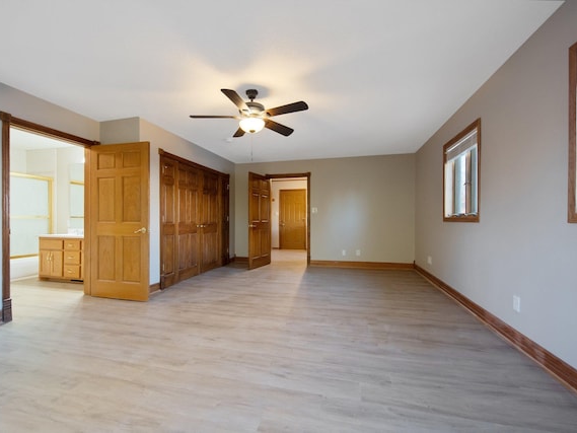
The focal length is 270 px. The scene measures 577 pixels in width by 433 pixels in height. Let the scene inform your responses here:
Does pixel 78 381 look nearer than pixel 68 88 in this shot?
Yes

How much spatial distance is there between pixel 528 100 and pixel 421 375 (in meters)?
2.26

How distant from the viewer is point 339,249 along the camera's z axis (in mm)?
6212

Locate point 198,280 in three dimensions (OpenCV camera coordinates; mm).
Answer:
(-1593, 1121, 4708)

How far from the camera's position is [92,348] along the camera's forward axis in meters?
2.22

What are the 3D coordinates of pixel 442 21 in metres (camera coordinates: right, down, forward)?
(1.08, -1.37, 1.95)

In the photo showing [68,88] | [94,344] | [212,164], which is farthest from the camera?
[212,164]

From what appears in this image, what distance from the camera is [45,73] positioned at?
251 cm

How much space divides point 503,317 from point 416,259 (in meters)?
3.25

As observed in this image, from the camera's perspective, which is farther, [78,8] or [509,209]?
[509,209]

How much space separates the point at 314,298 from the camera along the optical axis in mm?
3715

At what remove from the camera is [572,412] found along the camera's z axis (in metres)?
1.58

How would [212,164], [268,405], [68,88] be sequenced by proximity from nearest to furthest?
[268,405]
[68,88]
[212,164]

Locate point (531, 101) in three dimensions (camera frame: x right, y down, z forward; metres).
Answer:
(1.88, -0.89, 2.19)

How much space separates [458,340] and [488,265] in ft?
2.89

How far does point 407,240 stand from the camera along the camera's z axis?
5902 mm

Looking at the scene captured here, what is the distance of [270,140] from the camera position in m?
4.80

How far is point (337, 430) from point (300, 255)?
6.84 m

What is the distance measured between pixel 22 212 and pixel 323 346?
6.43 meters

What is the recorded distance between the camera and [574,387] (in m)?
1.77

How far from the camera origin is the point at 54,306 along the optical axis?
323 centimetres

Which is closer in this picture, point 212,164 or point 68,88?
point 68,88

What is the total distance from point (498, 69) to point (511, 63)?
0.20 metres
